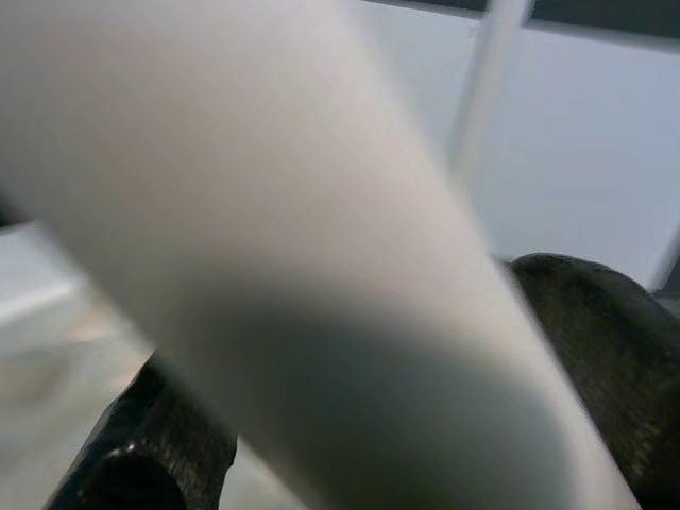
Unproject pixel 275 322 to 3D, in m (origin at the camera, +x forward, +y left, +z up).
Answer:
(0.066, 0.010, -0.011)

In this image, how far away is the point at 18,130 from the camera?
6.5 cm

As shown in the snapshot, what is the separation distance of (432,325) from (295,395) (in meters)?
0.026

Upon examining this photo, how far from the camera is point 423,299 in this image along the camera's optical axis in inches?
2.49

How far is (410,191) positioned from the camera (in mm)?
67

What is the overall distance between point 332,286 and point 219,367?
0.026m

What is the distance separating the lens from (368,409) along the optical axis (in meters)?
0.068

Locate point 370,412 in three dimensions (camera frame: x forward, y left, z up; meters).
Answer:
(0.068, -0.005, -0.026)

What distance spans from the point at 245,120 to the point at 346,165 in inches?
0.60

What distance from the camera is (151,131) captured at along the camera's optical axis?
0.197ft

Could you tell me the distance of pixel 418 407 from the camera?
66mm

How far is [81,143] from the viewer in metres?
0.064

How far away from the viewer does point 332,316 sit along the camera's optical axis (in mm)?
64

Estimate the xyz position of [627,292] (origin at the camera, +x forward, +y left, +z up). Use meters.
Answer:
(0.069, -0.046, -0.007)

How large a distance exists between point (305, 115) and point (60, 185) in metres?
0.043

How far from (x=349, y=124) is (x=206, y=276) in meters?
0.032

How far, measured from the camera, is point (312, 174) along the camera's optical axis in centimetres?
6.1

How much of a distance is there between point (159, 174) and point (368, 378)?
4.3cm
